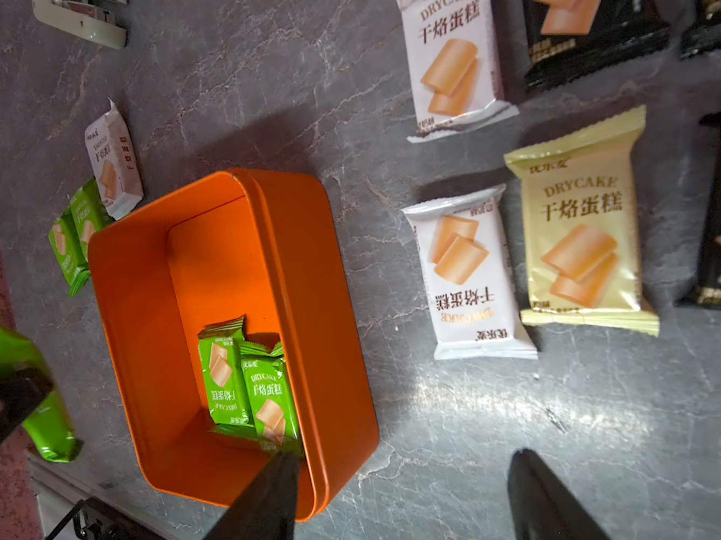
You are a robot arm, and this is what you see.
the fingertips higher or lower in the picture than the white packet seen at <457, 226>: Lower.
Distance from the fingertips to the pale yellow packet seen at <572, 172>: 5 in.
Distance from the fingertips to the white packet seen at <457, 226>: 5 in.
